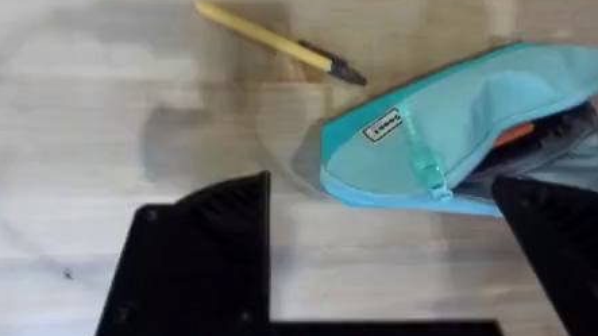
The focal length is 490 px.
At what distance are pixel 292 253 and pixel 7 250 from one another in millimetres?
219

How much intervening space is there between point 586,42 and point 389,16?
0.633 ft

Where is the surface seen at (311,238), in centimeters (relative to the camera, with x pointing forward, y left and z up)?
(42.0, -1.0, -5.9)

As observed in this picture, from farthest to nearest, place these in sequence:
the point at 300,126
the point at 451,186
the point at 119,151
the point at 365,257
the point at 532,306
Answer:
the point at 532,306
the point at 365,257
the point at 300,126
the point at 119,151
the point at 451,186

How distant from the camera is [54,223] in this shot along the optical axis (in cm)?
36.1

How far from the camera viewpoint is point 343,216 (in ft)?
1.392

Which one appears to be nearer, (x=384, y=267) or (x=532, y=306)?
(x=384, y=267)

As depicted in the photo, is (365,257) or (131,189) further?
(365,257)

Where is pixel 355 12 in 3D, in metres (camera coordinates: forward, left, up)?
(0.393, -0.045, 0.125)

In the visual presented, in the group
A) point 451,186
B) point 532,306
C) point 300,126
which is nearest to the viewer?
point 451,186

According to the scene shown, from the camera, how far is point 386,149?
1.172 ft

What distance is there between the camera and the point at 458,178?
33.8cm

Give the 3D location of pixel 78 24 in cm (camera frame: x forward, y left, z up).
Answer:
(34.2, 15.8, 10.3)

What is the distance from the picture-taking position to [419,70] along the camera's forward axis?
1.368 feet

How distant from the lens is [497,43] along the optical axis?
431 millimetres

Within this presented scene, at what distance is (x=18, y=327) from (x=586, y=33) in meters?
0.537

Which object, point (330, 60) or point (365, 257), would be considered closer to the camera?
point (330, 60)

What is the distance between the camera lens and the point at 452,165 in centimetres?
34.0

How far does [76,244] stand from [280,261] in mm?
162

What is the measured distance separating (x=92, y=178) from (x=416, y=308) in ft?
1.000

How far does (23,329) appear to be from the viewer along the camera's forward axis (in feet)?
1.214

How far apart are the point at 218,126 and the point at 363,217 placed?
5.87 inches

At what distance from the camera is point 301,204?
412mm
